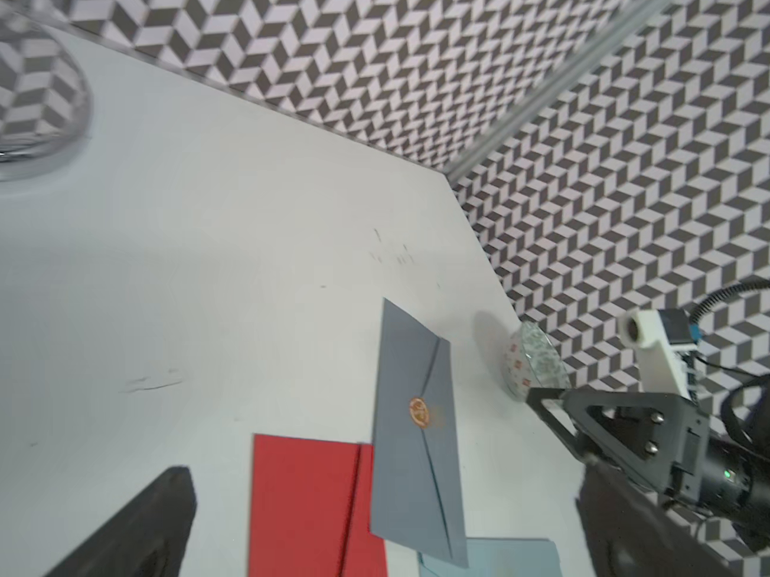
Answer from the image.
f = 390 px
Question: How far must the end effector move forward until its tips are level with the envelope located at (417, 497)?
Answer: Close to 0.158 m.

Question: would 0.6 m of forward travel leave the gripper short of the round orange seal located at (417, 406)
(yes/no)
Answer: no

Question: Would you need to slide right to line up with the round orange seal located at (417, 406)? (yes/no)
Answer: yes

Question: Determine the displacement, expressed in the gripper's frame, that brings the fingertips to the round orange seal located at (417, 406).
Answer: Move the gripper 0.053 m right, 0.233 m down and 0.235 m forward.

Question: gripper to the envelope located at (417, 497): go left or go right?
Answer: Right, no doubt.

